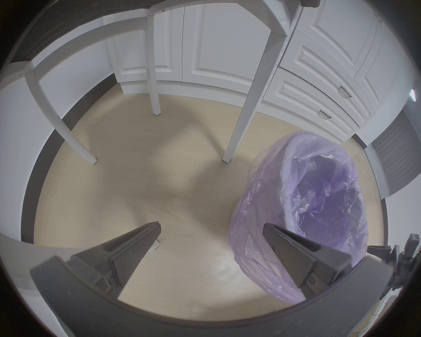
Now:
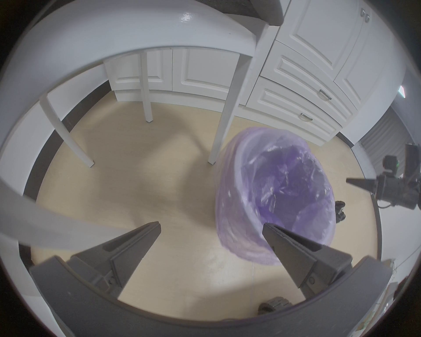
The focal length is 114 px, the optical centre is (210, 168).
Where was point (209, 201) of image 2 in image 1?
[222, 205]
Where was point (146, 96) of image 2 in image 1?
[153, 87]
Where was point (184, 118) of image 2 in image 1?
[194, 110]
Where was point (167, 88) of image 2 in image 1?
[176, 79]
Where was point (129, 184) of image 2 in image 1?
[134, 184]
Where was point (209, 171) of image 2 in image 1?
[223, 171]
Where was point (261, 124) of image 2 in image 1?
[278, 120]
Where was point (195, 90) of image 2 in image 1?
[208, 81]
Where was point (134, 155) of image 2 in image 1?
[139, 151]
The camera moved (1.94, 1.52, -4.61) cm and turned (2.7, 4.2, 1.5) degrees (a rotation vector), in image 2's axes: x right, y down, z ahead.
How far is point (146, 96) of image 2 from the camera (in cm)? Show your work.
In image 1: (153, 87)
Lens distortion: too large to triangulate
Estimated depth ~ 37.7 cm
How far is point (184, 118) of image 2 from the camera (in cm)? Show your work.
In image 1: (194, 110)
Lens distortion: small
With the camera's turn undone = (194, 110) rotated by (-2.7, -4.2, -1.5) degrees = (184, 116)
Shift in y = 116 - 118 = -2 px, too small to triangulate
Estimated depth ~ 54.3 cm
